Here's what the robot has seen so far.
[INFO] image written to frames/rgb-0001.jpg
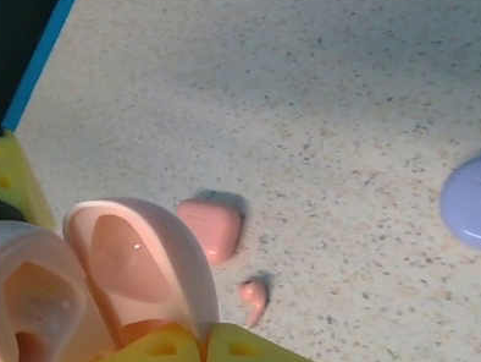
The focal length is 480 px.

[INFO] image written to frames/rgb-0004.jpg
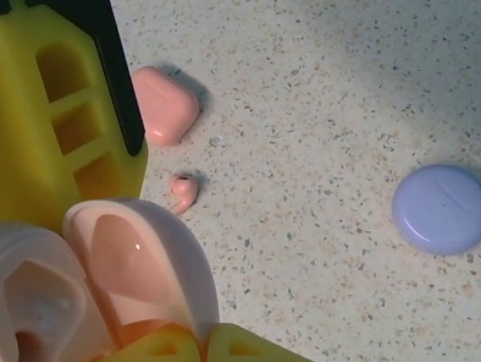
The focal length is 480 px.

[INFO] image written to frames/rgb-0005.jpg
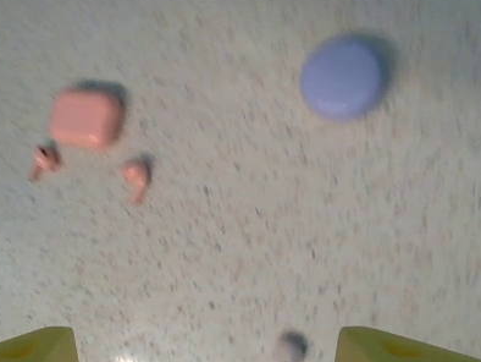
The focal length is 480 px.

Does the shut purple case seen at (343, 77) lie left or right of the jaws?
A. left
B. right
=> B. right
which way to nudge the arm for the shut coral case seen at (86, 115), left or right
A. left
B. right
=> A. left
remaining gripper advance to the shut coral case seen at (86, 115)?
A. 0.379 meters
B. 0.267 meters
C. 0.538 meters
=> B. 0.267 meters
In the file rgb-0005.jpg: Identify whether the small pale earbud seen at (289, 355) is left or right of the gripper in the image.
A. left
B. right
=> B. right
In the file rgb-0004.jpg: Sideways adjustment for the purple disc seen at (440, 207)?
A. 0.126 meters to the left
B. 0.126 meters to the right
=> B. 0.126 meters to the right
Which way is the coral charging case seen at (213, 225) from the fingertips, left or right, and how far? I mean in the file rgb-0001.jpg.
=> 0.008 meters to the right.
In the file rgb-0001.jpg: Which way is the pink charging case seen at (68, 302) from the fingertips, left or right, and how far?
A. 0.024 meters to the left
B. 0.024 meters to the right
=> A. 0.024 meters to the left
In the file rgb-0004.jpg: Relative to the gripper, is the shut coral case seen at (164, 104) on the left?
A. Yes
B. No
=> A. Yes
